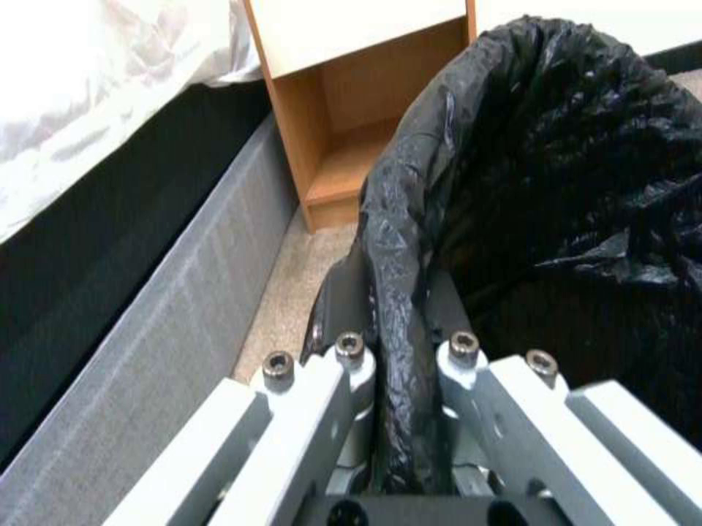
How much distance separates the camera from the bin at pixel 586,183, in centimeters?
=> 18.0 centimeters
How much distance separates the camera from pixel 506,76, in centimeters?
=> 14.7 centimeters
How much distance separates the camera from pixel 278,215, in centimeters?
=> 83.6 centimeters
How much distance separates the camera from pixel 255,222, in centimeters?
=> 73.5 centimeters
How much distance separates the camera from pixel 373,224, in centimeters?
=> 11.2 centimeters
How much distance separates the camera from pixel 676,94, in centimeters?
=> 16.2 centimeters
